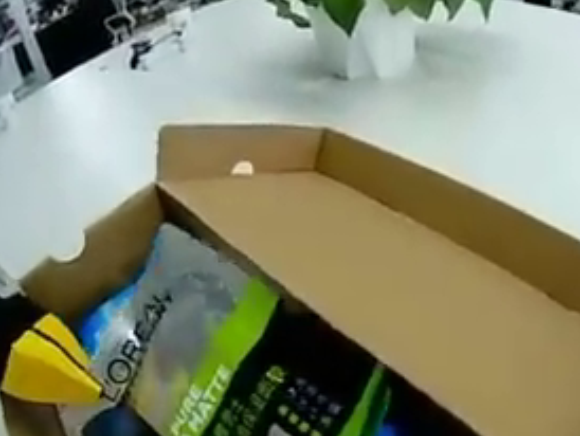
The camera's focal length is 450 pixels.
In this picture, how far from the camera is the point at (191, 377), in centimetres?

16.9 centimetres.

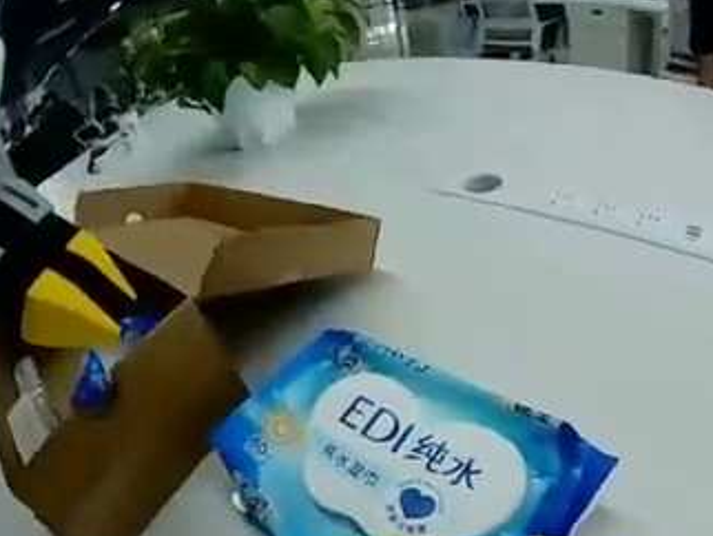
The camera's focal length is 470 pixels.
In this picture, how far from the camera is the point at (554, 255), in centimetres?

34.0 centimetres.

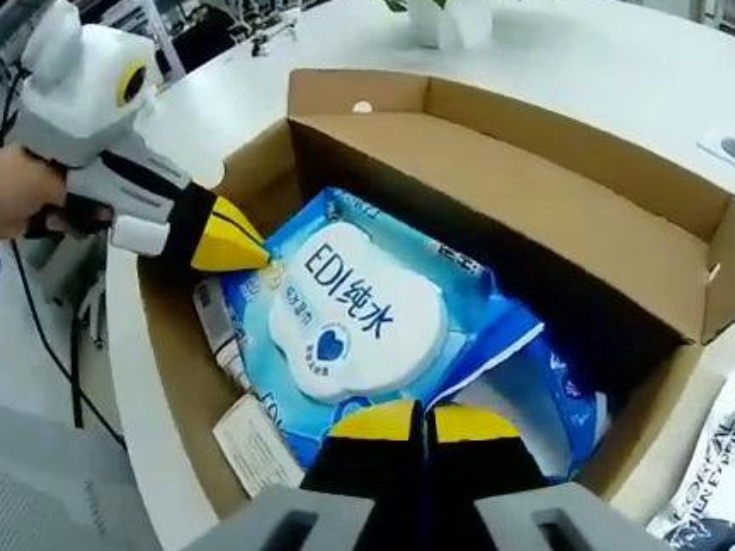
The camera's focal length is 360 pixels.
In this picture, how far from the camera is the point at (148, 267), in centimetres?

21.7 centimetres.

